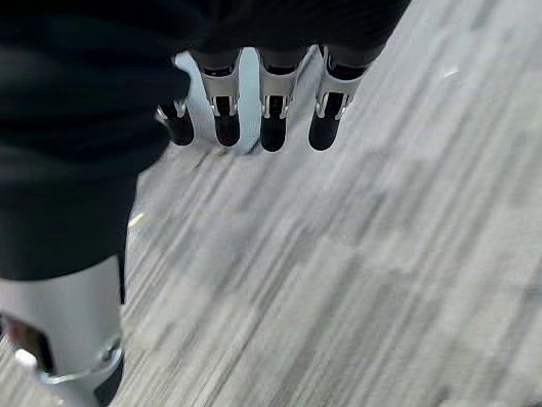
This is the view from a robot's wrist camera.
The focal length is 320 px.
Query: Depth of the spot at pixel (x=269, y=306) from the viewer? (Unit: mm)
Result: 658 millimetres
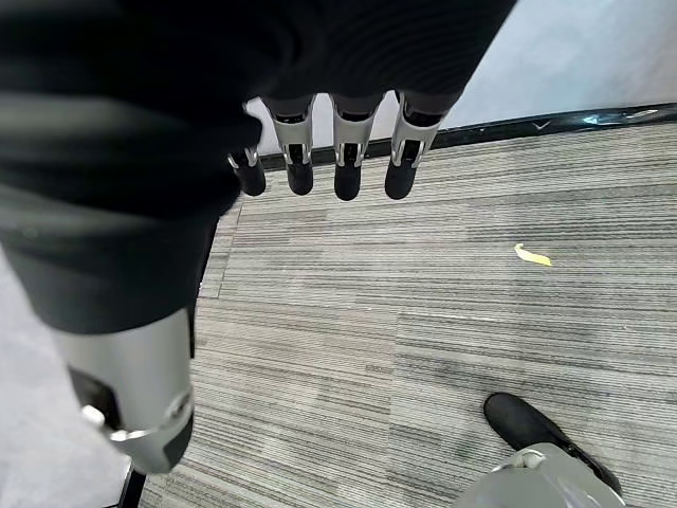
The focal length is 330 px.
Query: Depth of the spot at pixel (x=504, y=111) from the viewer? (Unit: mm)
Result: 629 millimetres
